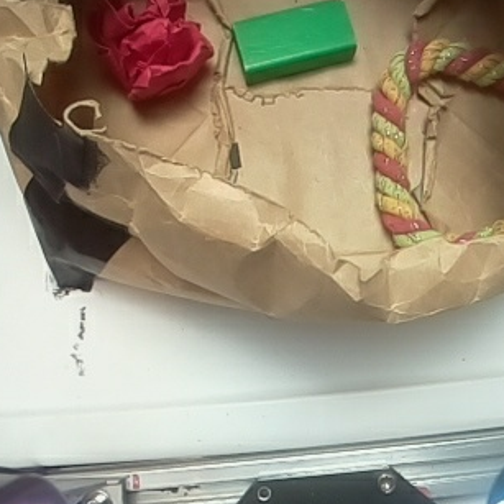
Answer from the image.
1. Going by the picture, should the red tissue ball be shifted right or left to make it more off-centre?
left
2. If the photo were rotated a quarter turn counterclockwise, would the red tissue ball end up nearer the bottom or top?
bottom
